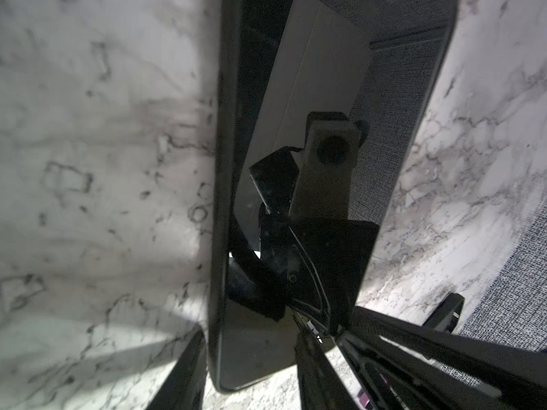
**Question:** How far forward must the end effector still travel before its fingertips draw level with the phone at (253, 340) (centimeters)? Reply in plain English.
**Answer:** In the gripper's forward direction, the gap from the tips to the phone at (253, 340) measures 0.8 cm.

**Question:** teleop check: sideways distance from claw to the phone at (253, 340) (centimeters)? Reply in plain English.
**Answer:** The arm's lateral step to align the jaws with the phone at (253, 340) is 0.3 cm to the right.

